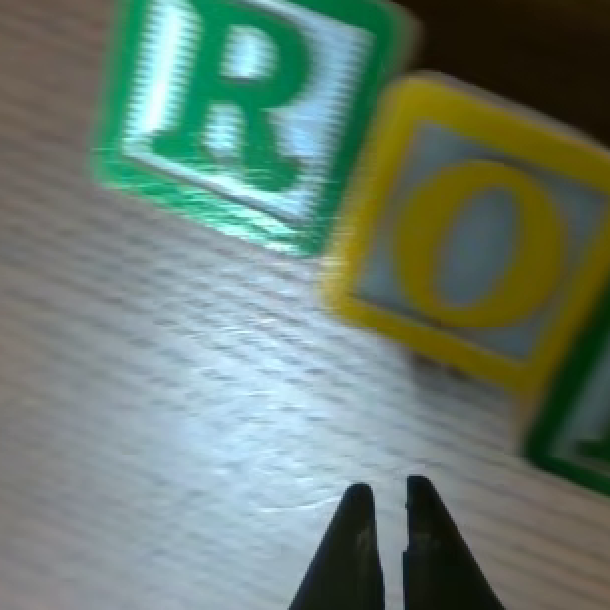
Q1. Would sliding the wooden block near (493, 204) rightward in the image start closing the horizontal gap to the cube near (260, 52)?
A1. No

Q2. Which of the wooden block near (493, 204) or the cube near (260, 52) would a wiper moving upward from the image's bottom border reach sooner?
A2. The wooden block

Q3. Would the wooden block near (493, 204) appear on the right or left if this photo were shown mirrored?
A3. Left

